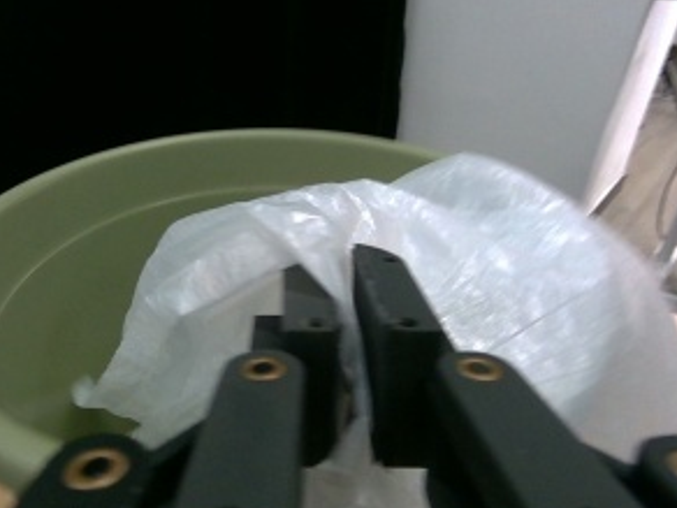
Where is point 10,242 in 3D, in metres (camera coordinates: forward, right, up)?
(0.190, -0.131, 0.005)

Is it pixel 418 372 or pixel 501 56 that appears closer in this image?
pixel 418 372

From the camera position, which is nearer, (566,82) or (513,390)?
(513,390)

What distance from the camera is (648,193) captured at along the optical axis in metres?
2.327

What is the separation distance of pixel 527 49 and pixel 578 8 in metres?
0.171

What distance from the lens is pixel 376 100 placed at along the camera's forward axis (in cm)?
168.0

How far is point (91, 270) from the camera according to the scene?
0.228 meters

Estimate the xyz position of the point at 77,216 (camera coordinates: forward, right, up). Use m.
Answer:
(0.223, -0.120, 0.017)

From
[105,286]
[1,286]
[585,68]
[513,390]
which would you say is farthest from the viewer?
[585,68]

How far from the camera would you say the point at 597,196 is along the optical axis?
193.7cm

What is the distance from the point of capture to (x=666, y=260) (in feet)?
5.723

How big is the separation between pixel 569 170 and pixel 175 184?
1.720m

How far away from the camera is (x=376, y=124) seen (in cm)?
173.6

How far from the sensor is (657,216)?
6.988 feet

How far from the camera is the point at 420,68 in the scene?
73.24 inches

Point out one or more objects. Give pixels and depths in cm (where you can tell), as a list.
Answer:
- bag (504, 260)
- bin (17, 330): 18.7 cm

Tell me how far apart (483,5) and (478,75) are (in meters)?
0.214

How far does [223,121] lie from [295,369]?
1619 millimetres
